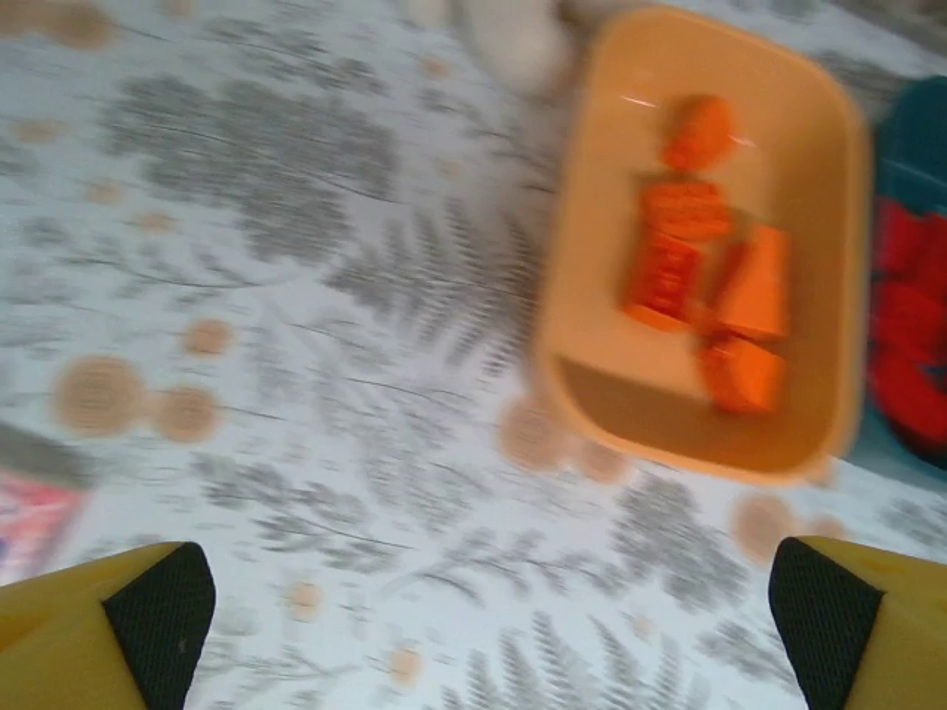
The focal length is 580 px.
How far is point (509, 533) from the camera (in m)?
0.299
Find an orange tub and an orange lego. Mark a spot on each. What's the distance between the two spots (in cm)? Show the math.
Orange tub: at (623, 380), depth ≈ 32.7 cm
Orange lego: at (702, 141), depth ≈ 34.3 cm
Offset across the image ≈ 15.2 cm
Depth offset = 34.3 − 32.7 = 1.6 cm
Distance = √(offset across the image² + depth offset²) = √(15.2² + 1.6²) = 15.3 cm
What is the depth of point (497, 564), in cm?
29.5
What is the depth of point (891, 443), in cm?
28.2
